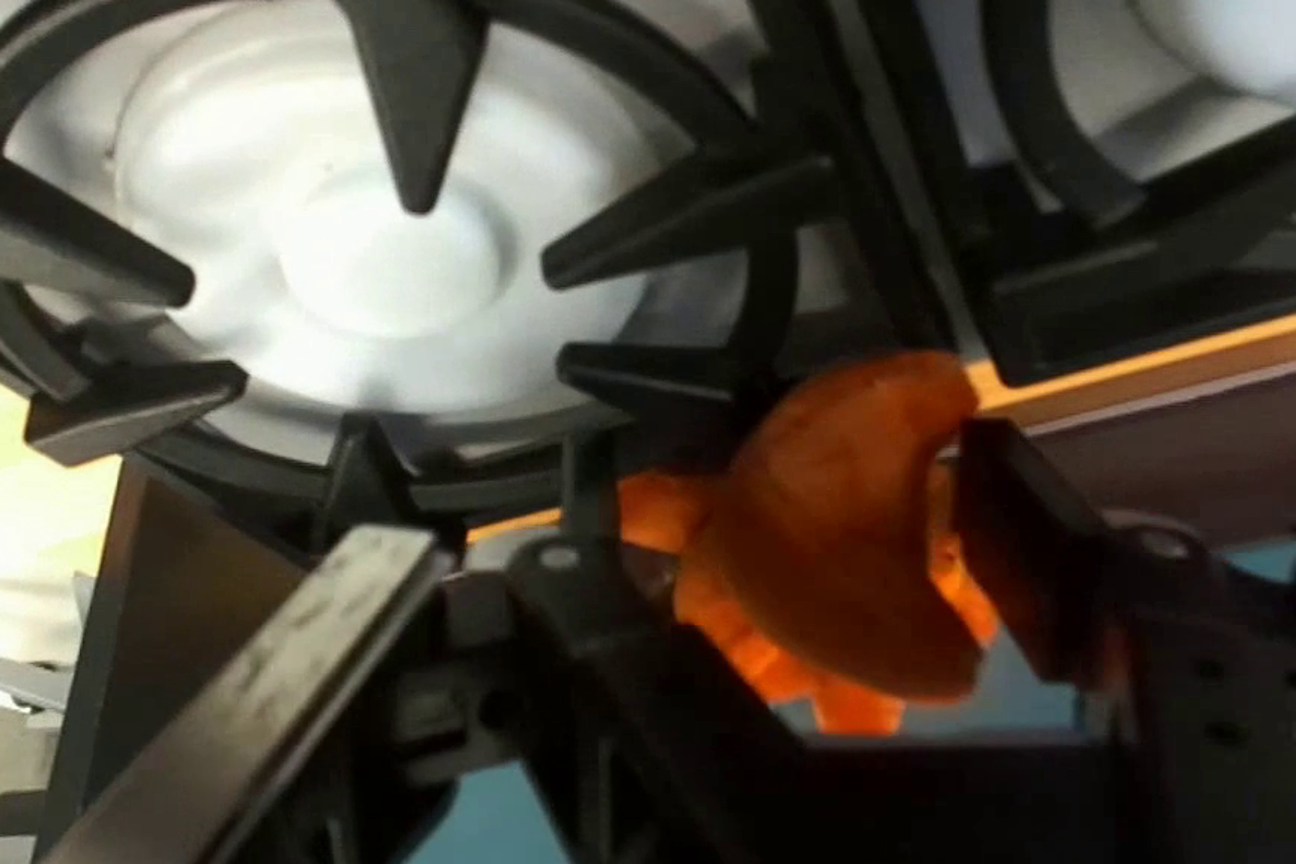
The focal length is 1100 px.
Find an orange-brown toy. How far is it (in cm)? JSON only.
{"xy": [826, 588], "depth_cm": 15.3}
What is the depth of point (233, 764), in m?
0.090
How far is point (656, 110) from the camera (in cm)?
13.2
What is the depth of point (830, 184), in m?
0.130
